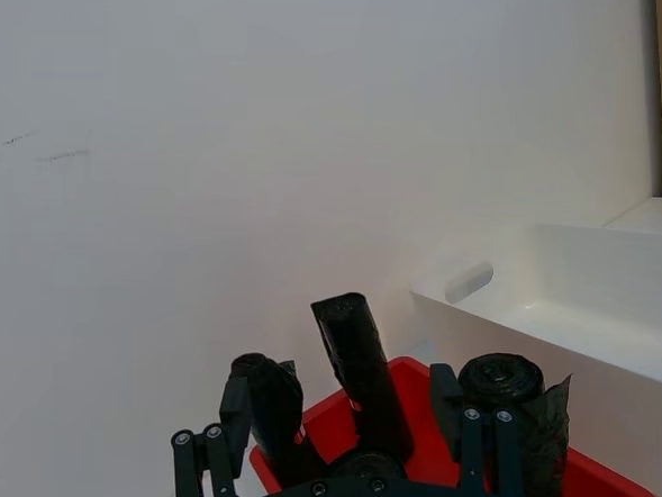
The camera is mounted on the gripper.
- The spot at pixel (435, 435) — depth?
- The spot at pixel (435, 435) sits about 0.425 meters away.
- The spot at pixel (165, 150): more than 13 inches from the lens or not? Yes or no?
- Yes
